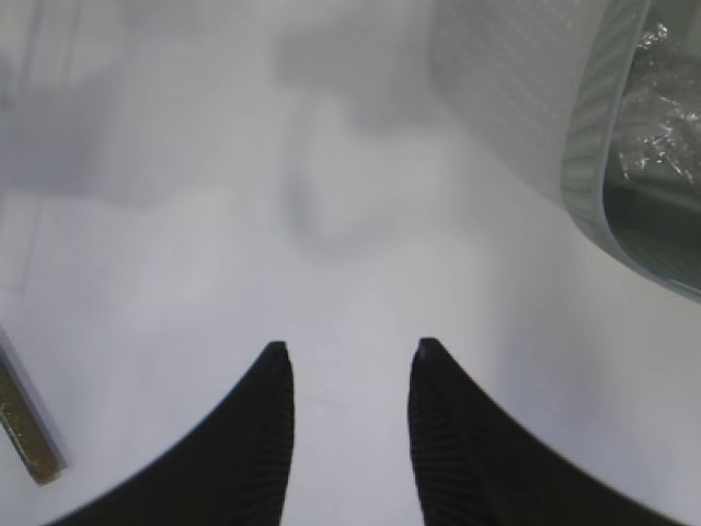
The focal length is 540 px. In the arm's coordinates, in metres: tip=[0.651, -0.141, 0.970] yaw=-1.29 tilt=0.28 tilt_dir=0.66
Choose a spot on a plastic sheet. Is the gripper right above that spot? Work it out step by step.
Plastic sheet: pixel (657, 122)
Going straight down, the gripper lands at: (375, 234)
Offset right in the picture ≈ 0.128 m
Offset up in the picture ≈ 0.058 m
Picture right, in the arm's axes = (cos(yaw), sin(yaw)) = (cos(-1.29), sin(-1.29)) = (0.277, -0.961)
Picture up, in the arm's axes = (-sin(yaw), cos(yaw)) = (0.961, 0.277)
Move = offset right × picture right + offset up × picture up = 0.128 × (0.277, -0.961) + 0.058 × (0.961, 0.277) = (0.091, -0.107) m
Goal = tip + move = (0.651, -0.141) + (0.091, -0.107) = (0.742, -0.248) m
Length of the move = √(0.091² + (-0.107)²) = 0.140 m
Lined up (within 0.02 m)? 0.140 ≥ 0.02, so no
